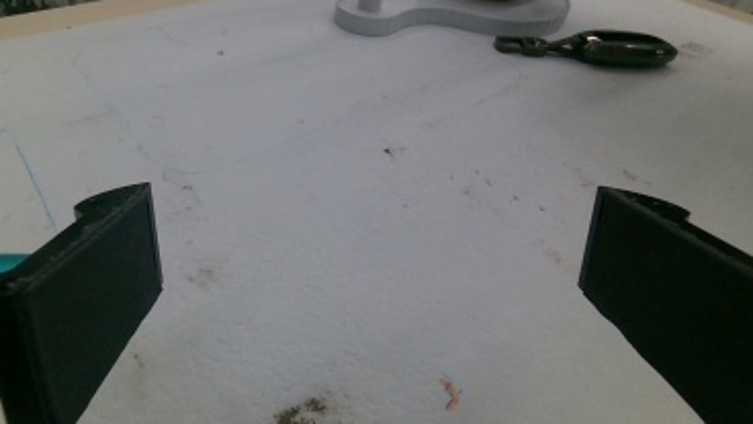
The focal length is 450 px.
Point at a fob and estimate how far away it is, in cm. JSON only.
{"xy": [610, 48], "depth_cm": 37.2}
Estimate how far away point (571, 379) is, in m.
0.170
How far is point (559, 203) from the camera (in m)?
0.248
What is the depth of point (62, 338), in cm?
6.2
